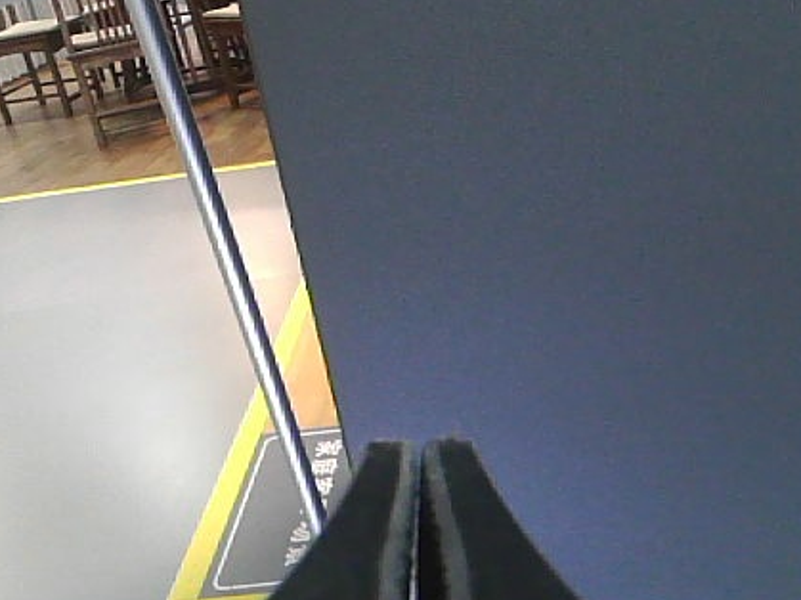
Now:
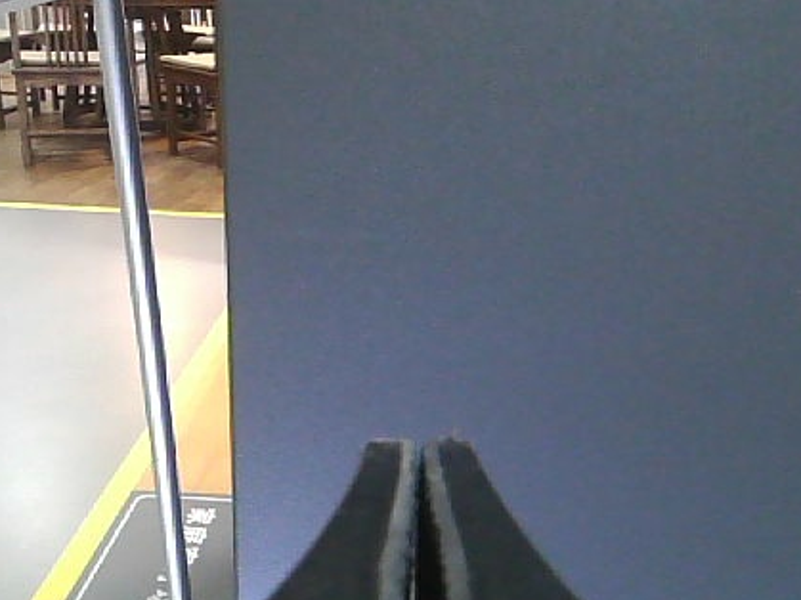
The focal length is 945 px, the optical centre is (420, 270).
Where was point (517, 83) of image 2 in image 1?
out of view
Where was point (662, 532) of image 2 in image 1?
[773, 384]
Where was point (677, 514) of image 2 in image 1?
[786, 364]
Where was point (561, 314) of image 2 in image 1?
[629, 182]
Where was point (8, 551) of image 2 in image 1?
[158, 508]
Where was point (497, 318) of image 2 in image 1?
[565, 198]
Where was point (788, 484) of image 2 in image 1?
out of view
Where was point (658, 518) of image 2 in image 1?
[767, 371]
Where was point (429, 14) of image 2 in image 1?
out of view
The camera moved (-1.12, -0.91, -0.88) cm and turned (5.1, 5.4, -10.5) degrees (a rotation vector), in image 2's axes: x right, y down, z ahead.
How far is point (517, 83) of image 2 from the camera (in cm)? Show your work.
Same point in image 1: out of view, so can't triangulate
Estimated depth ≈ 46.9 cm
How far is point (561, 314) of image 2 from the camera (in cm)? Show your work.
Same point in image 1: (629, 182)
Lens distortion: small
Without the rotation = (629, 182) rotated by (-5.1, -5.4, 10.5) degrees = (542, 297)
Parallax in x = 542 − 561 = -19 px
Pixels from centre = 542 − 420 = 122 px
Depth = (focal length × move right − pixels from centre × move ahead) / parallax = (945 × (-1.12) − 122 × (-0.88)) / (-19) = (-1058.4 − (-107.36)) / (-19) = -951.04 / (-19) = 50.1 cm
